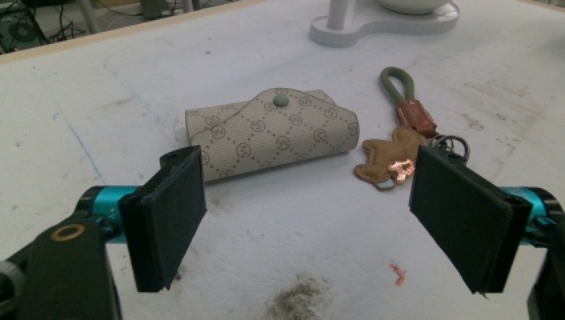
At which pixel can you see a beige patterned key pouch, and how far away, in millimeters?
(271, 131), 178 millimeters

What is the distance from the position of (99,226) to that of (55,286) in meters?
0.02

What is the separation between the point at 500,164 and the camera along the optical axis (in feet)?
0.68

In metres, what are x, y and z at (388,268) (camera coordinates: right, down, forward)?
(0.055, 0.056, 0.150)

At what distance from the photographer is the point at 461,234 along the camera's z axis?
0.08 metres

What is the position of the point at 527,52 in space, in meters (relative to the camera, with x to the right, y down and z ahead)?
(0.295, -0.130, 0.346)

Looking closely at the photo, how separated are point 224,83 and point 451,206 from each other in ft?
0.74

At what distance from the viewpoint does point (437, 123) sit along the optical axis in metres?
0.24

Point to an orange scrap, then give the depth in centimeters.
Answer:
(400, 275), 14.7 centimeters

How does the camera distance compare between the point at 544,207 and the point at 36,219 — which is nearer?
the point at 544,207

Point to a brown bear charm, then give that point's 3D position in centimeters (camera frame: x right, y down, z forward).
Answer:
[389, 156], at (7.2, -0.2, 19.6)

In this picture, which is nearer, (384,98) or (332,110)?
(332,110)

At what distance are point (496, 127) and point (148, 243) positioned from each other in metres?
0.27

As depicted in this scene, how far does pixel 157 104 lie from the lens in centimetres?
23.8

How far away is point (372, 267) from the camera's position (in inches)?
5.89

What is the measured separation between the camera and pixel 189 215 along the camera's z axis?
3.53 inches

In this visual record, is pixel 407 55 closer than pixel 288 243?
No

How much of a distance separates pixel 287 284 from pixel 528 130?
240 mm

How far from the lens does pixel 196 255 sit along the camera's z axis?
0.15m

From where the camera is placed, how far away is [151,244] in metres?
0.07
